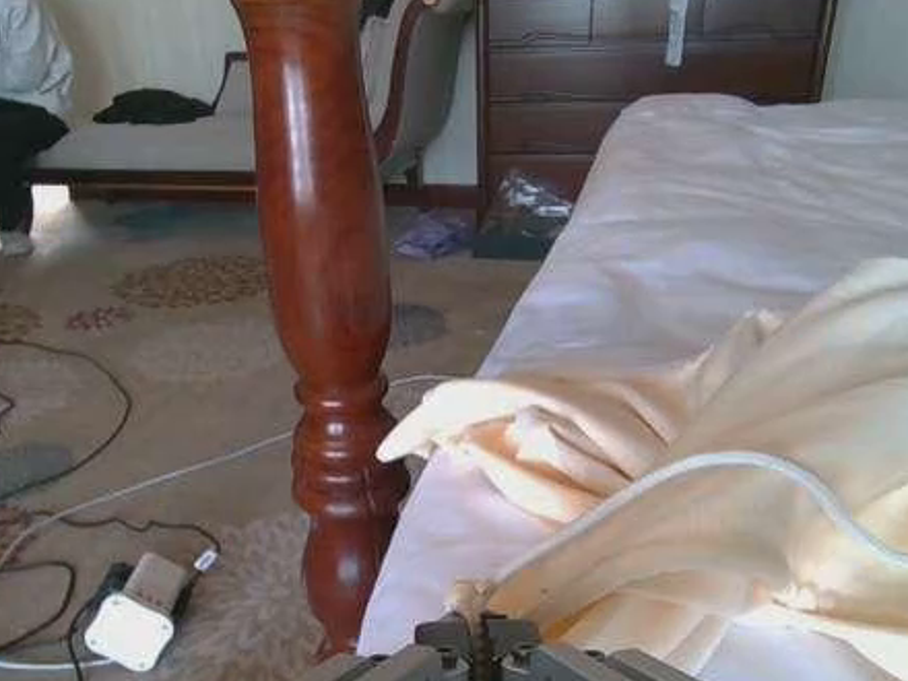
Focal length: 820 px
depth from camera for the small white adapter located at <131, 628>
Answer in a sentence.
Seen from the camera, the small white adapter located at <131, 628> lies at a depth of 110.9cm.
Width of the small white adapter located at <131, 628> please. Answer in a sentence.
The span of the small white adapter located at <131, 628> from edge to edge is 9.4cm.
